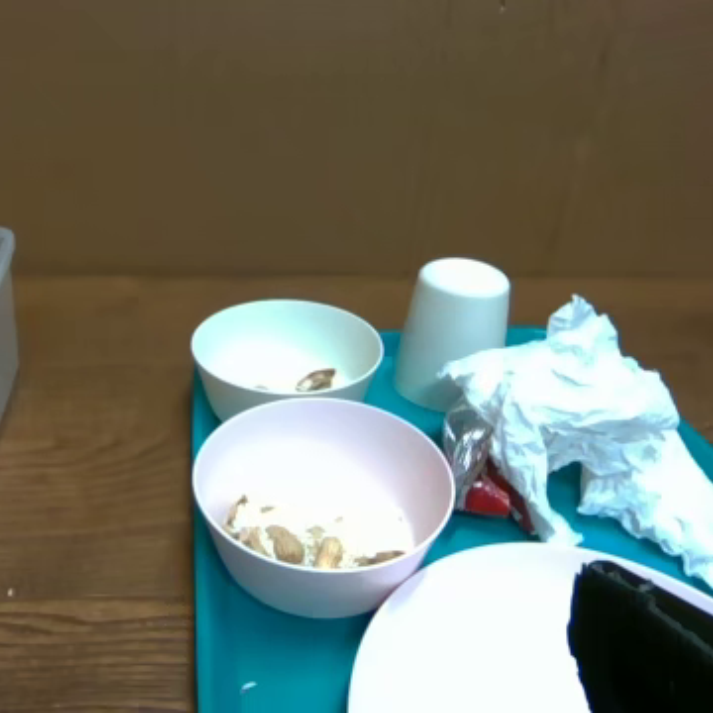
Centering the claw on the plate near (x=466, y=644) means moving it 8 cm right and 15 cm down.
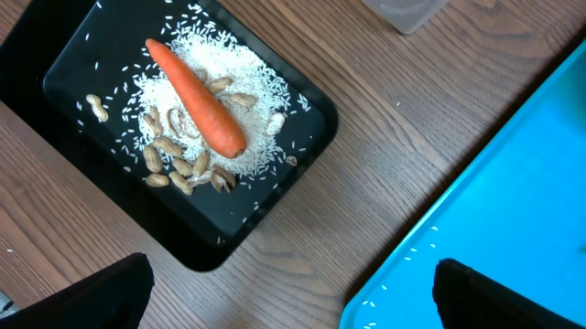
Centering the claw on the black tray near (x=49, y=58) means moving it 23 cm left and 4 cm up.
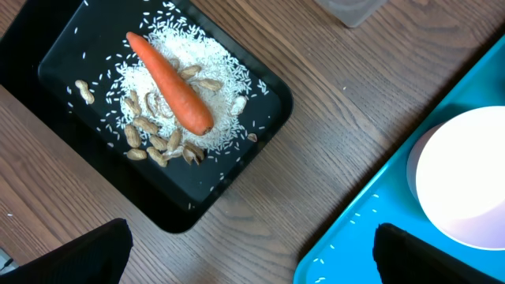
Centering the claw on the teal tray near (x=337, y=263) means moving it 9 cm right and 16 cm down.
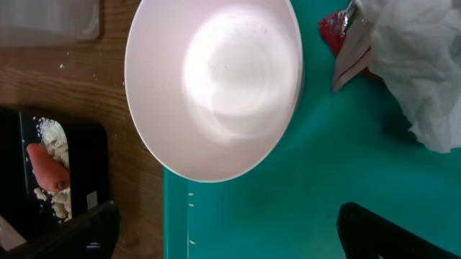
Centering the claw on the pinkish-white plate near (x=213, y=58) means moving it 1 cm left and 5 cm up.
